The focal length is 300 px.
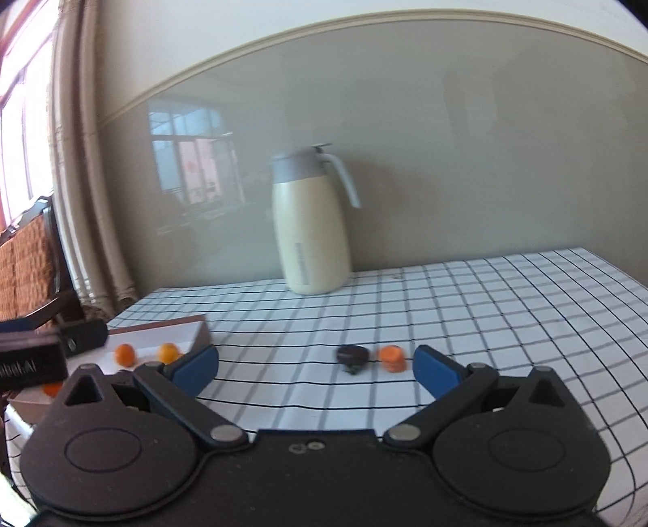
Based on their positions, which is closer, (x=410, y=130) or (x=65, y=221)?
(x=410, y=130)

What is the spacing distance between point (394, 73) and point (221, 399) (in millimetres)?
638

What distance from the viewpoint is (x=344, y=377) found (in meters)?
0.330

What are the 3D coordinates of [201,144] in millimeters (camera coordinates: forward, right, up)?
(631, -276, 310)

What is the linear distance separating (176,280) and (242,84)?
0.533m

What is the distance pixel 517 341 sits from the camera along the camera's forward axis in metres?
0.311

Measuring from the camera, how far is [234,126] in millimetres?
602

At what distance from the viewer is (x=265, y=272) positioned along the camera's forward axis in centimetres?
70.3

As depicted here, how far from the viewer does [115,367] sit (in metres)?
0.398

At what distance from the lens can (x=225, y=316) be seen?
0.540 meters

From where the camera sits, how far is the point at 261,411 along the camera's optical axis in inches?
11.66

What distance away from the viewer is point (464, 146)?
51.9 cm

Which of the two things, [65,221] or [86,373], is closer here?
[86,373]

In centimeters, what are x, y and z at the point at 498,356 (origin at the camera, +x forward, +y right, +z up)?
(29.8, 21.0, -9.3)

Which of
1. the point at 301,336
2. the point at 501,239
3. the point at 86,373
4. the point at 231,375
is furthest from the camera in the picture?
the point at 501,239

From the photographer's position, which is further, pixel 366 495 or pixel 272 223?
pixel 272 223

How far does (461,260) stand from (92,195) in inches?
37.25

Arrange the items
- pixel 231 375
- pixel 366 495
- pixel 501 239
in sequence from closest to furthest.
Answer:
pixel 366 495 < pixel 231 375 < pixel 501 239

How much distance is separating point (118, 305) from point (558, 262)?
3.640 feet

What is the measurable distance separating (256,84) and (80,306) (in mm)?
818

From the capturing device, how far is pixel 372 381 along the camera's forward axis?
1.032 feet

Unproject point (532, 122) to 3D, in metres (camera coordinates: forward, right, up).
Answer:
(0.460, 0.456, 0.327)

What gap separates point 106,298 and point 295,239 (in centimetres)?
60.4
